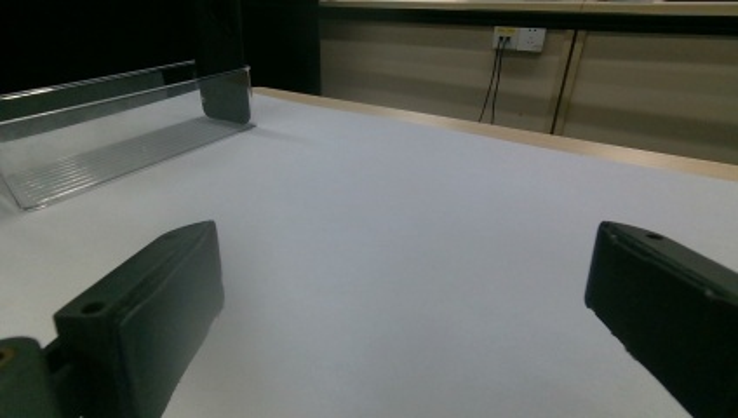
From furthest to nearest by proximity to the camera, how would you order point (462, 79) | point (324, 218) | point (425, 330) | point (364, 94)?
point (364, 94) → point (462, 79) → point (324, 218) → point (425, 330)

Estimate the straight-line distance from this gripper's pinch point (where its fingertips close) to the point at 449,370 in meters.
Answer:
0.103

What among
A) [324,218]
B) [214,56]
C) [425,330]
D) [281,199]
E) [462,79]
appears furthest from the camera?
[462,79]

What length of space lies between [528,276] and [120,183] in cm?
35.6

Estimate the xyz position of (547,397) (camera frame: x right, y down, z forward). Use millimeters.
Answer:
(79, 84, 166)

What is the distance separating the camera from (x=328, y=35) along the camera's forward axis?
1.729 m

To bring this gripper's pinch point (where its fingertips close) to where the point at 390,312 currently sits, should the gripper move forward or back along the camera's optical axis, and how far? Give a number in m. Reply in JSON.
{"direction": "forward", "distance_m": 0.100}

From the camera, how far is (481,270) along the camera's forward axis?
239 millimetres

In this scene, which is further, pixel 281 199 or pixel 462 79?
pixel 462 79

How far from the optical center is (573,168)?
358 millimetres

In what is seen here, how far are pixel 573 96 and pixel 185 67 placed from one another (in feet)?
4.400

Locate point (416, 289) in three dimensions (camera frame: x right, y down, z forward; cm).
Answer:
(2.9, 4.9, 22.7)

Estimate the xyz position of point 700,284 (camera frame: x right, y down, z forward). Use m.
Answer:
(0.057, 0.013, 0.064)

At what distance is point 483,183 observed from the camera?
13.25 inches

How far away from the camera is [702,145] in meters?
1.239

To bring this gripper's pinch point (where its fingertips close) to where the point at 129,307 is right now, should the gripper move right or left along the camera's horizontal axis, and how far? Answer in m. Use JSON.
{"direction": "left", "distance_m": 0.046}

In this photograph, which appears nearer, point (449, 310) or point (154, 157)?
point (449, 310)

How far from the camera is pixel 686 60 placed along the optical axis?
1.157m

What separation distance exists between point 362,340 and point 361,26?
1666 mm

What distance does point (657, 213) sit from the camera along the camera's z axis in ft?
0.947

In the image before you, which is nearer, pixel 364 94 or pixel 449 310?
pixel 449 310

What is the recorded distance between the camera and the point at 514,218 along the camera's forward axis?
0.289 m

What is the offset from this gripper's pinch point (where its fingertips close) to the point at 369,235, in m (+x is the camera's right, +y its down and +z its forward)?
(-0.008, 0.013, 0.163)

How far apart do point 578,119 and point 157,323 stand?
159.5cm

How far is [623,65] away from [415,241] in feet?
4.480

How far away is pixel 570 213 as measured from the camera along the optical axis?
29.3cm

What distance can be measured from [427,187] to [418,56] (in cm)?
138.2
